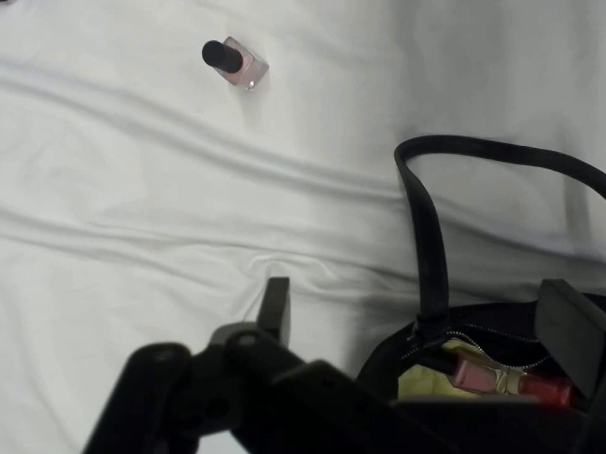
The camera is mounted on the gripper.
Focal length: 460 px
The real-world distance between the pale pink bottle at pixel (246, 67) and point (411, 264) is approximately two hundred eleven millimetres.
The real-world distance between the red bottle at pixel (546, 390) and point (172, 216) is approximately three hundred forty-one millimetres.
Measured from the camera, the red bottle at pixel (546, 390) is three hundred twenty-nine millimetres away.
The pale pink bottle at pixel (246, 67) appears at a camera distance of three hundred fifty-two millimetres.
